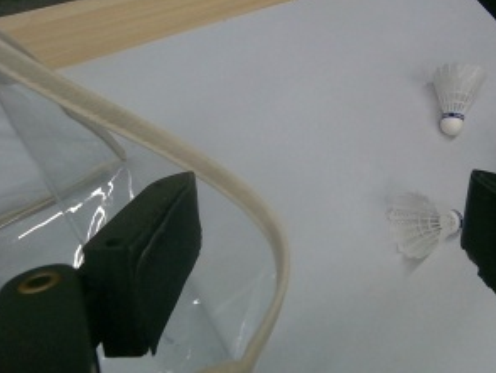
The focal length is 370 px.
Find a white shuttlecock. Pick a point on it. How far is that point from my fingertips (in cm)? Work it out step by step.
Where the fingertips would meet: at (326, 195), depth ≈ 11.4 cm
White shuttlecock: at (459, 78), depth ≈ 43.0 cm
Ahead = object depth - fingertip depth = 43.0 - 11.4 = 31.6 cm
Right of the fingertips ≈ 18.3 cm
Down from the fingertips ≈ -11.6 cm
Total distance = √(ahead² + right² + down²) = √(31.6² + 18.3² + (-11.6)²) = 38.3 cm
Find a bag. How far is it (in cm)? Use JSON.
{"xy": [41, 174], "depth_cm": 31.4}
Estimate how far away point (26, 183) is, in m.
0.31
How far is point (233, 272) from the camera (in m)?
0.32
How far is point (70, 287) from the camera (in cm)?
6.1
